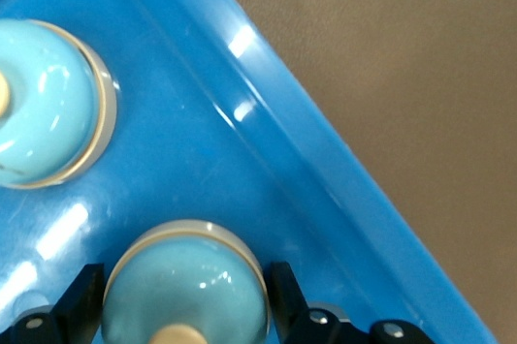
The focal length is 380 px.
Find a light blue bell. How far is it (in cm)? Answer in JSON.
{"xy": [185, 289], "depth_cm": 11.9}
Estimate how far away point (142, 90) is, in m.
0.154
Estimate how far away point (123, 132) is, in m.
0.154
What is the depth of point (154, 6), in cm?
14.2
